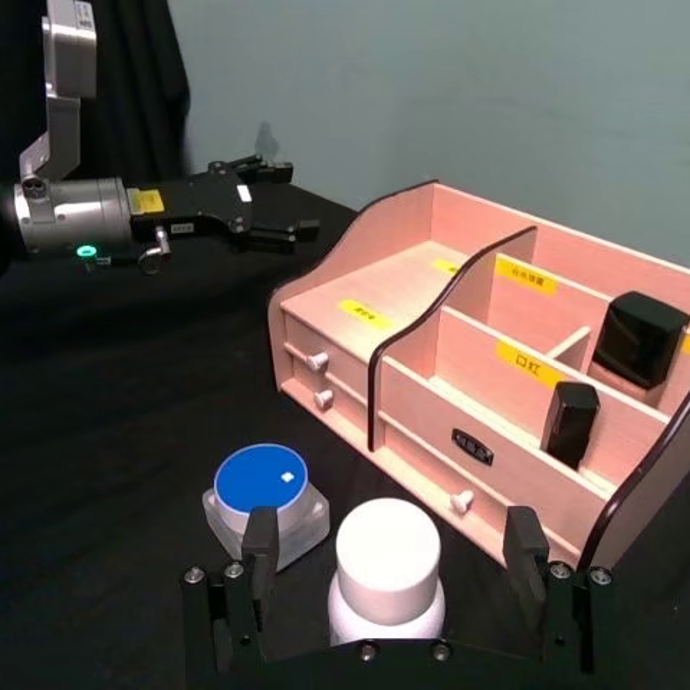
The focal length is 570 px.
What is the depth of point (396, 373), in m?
0.362
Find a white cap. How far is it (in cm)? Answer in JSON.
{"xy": [387, 538], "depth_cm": 19.3}
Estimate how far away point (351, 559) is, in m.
0.188
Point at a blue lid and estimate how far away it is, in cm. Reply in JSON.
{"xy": [265, 473], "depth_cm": 33.1}
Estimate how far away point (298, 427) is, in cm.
44.2
